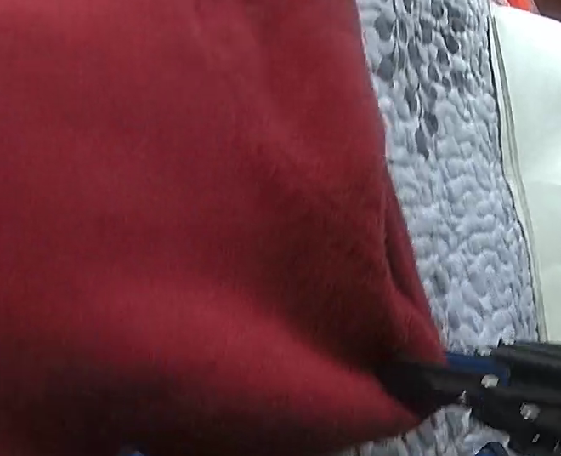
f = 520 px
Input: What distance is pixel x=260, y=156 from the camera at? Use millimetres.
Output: 214 millimetres
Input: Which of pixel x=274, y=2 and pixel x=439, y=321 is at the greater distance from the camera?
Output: Pixel x=439, y=321
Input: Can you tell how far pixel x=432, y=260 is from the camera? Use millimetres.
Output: 350 millimetres
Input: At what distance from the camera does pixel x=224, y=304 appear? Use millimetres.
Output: 192 millimetres
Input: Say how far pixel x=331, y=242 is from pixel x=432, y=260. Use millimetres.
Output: 155 millimetres
